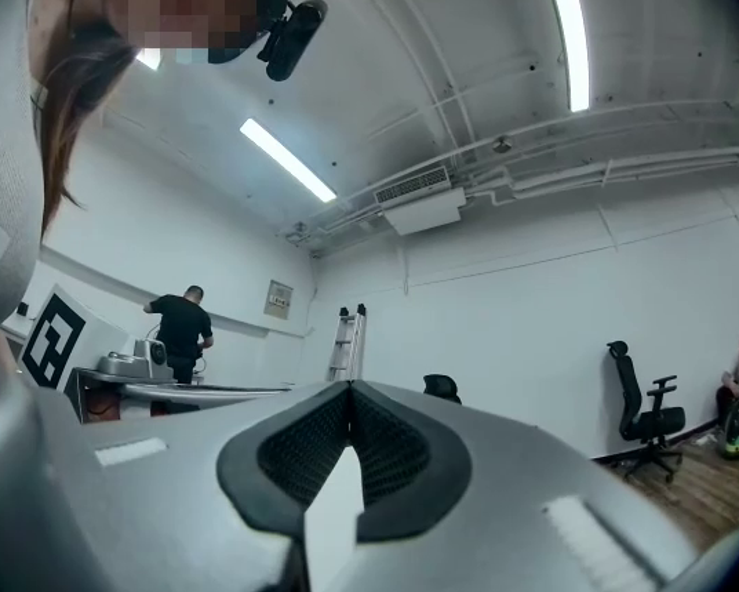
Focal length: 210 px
Which is the far one, the spot at (364, 258) or the spot at (484, 243)?
Answer:
spot at (364, 258)
Is the spot at (292, 291) at a shallower depth than the spot at (439, 331)? Return a boolean.
Answer:
false
Distance from the spot at (292, 291) to the spot at (233, 217)? Give it in metres. Number only.
Answer:
1.44
Ranking the spot at (233, 217) and the spot at (257, 153) by distance from the camera, which comes out farther?
Answer:
spot at (233, 217)
how far is it the spot at (372, 207) to the spot at (439, 331)
Give it in metres. Number only.
Answer:
1.76
How far away from the viewer does the spot at (372, 207) sit? Give it in metres. Number only.
Answer:
2.61
How far off is the spot at (484, 243) from the spot at (257, 153)? Give it in metres. Number only.
Answer:
2.94
